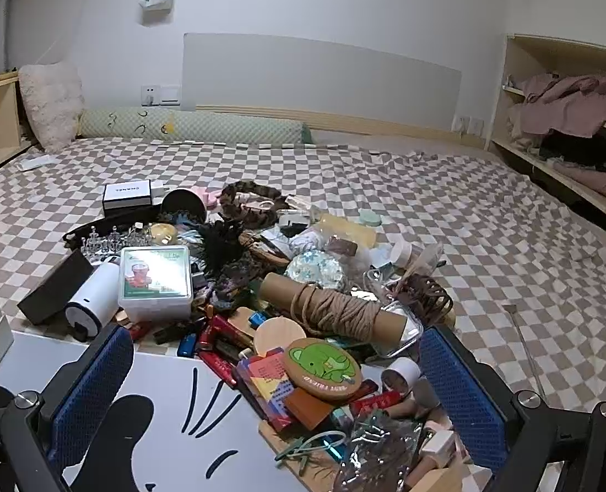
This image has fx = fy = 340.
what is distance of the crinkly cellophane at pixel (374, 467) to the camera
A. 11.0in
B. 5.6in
A
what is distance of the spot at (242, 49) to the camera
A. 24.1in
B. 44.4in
B
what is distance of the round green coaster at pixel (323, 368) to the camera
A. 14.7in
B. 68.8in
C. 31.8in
A
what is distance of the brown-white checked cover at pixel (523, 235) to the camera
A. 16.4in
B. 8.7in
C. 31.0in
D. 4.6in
C
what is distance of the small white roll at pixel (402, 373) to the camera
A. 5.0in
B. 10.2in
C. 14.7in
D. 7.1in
C
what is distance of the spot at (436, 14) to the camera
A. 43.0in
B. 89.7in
A
